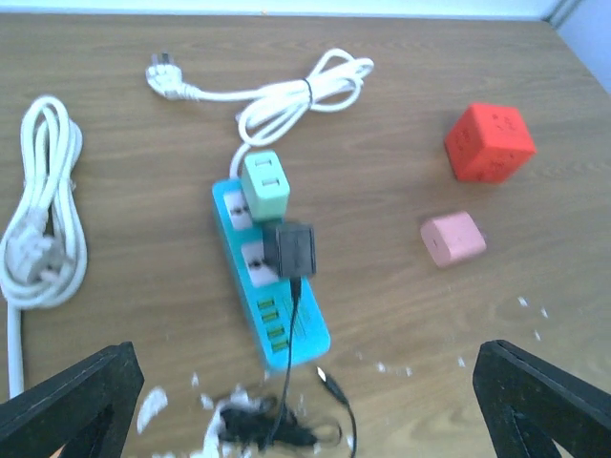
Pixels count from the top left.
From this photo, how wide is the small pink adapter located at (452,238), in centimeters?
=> 4.9 cm.
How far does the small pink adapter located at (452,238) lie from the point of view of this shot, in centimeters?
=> 33.9 cm.
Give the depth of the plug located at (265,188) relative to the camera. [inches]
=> 10.5 in.
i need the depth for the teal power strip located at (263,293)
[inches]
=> 10.9 in.
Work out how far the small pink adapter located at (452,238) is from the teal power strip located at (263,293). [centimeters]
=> 18.1 cm.
